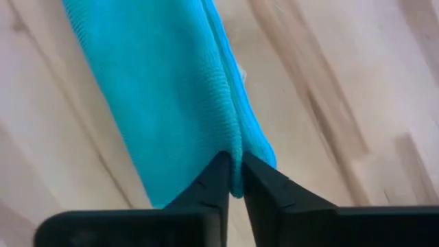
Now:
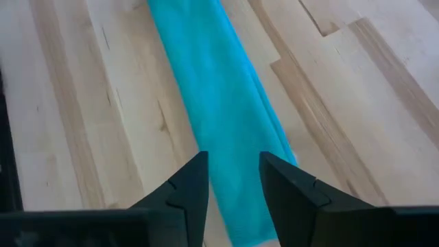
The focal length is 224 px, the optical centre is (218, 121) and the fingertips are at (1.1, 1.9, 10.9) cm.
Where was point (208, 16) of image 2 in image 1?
out of view
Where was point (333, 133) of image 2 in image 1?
[289, 20]
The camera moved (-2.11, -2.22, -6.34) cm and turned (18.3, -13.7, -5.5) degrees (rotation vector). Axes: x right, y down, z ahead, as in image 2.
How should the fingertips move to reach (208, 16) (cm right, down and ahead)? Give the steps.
Same point in image 1: out of view, so can't triangulate
Depth ≈ 23.6 cm
Right of the camera = (x - centre x) * depth / focal length = (208 - 218) * 23.6 / 224 = -1.1 cm
Down from the camera = (y - centre y) * depth / focal length = (16 - 121) * 23.6 / 224 = -11.1 cm
From the fingertips = (right, down, depth) - fingertips = (-1.1, -11.1, 23.6) - (1.1, 1.9, 10.9) = (-2.2, -13.0, 12.7) cm
Would the fingertips close on that exact spot? no
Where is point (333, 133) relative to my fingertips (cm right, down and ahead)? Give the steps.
Same point in image 1: (289, 20)
Lens distortion: small
With the camera's turn undone = (289, 20) rotated by (-18.3, 13.7, 5.5) degrees = (352, 101)
Disparity in y = 101 - 133 = -32 px
Pixels from centre = 101 - 121 = -20 px
Depth = (focal length * move down - pixels from centre * move ahead) / disparity = (224 * (-2.22) - (-20) * (-6.34)) / (-32) = (-497.28 - 126.8) / (-32) = -624.08 / (-32) = 19.5 cm
Right of the camera = (x - centre x) * depth / focal length = (333 - 218) * 19.5 / 224 = 10.0 cm
Down from the camera = (y - centre y) * depth / focal length = (133 - 121) * 19.5 / 224 = 1.0 cm
From the fingertips = (right, down, depth) - fingertips = (10.0, 1.0, 19.5) - (1.1, 1.9, 10.9) = (8.9, -0.9, 8.6) cm
Would the fingertips close on that exact spot? no
